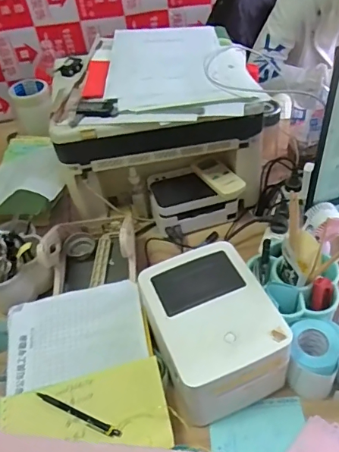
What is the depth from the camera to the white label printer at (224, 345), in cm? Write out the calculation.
Opposite edges: (188, 250), (248, 406)
Physical size across the view ~ 24.9 cm
Apparent size = sqrt((248 - 188)**2 + (406 - 250)**2) = 167 px
Focal length ~ 460 px
Depth = focal length * physical size / apparent size = 460 * 24.9 / 167 = 68.6 cm
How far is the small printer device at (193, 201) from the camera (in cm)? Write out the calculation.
Opposite edges: (149, 201), (239, 201)
Physical size across the view ~ 18.2 cm
Apparent size = 239 - 149 = 90 px
Depth = focal length * physical size / apparent size = 460 * 18.2 / 90 = 93.0 cm
